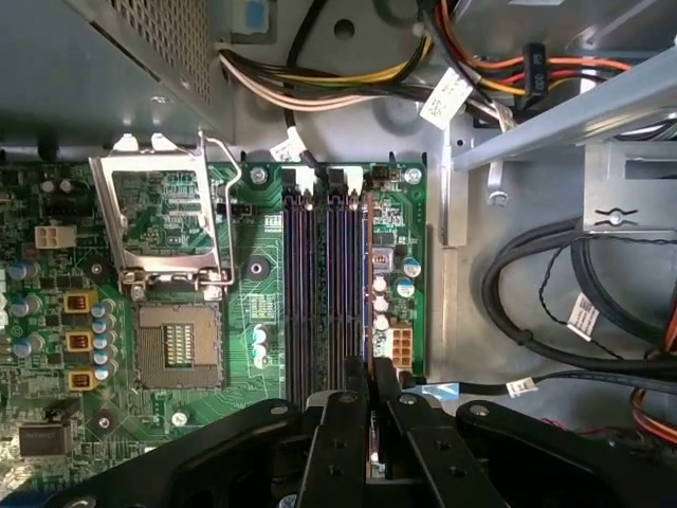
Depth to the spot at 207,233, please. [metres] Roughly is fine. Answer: 0.18 metres
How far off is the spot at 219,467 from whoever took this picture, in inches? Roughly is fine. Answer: 4 inches
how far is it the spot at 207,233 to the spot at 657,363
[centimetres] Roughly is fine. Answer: 21 centimetres
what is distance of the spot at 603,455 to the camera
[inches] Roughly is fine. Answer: 3 inches
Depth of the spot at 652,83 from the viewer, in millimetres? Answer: 78 millimetres
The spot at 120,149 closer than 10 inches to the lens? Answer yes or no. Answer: yes
